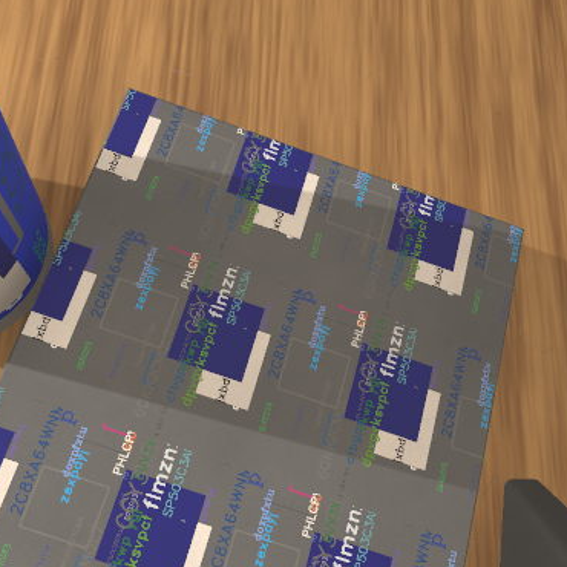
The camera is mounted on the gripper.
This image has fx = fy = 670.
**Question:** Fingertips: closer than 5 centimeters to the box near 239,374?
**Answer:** no

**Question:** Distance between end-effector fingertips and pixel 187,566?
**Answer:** It measures 0.096 meters.

